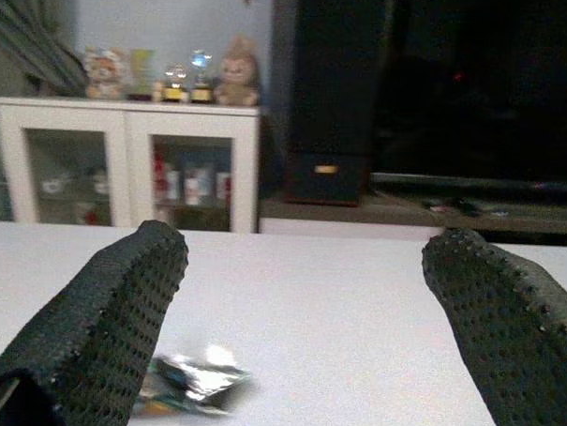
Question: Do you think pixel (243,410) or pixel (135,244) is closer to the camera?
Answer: Pixel (135,244).

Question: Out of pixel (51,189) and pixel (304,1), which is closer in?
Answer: Pixel (304,1).

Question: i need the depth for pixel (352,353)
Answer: About 34.7 centimeters.

